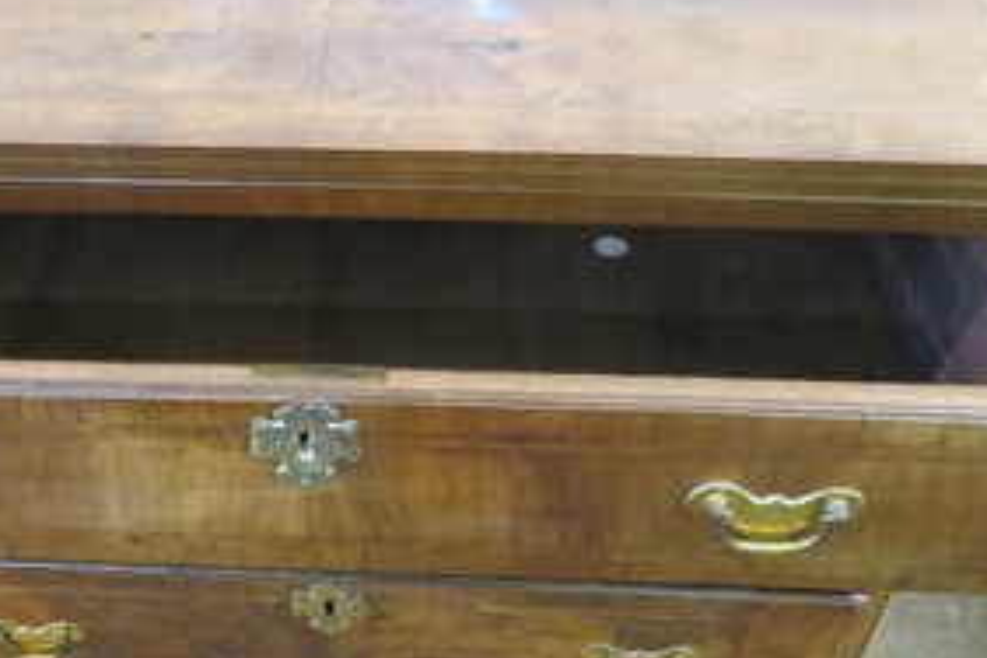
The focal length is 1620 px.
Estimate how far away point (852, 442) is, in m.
0.822
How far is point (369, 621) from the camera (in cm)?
100.4
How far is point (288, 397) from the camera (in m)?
0.823
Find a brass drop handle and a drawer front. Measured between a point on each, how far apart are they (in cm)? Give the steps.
Brass drop handle: at (775, 516), depth: about 86.5 cm
Drawer front: at (362, 428), depth: about 83.5 cm
Gap in the image plane: about 22.5 cm
Depth gap = 86.5 - 83.5 = 3.0 cm
Total distance = sqrt(gap in the image plane^2 + depth gap^2) = sqrt(22.5^2 + 3.0^2) = 22.7 cm
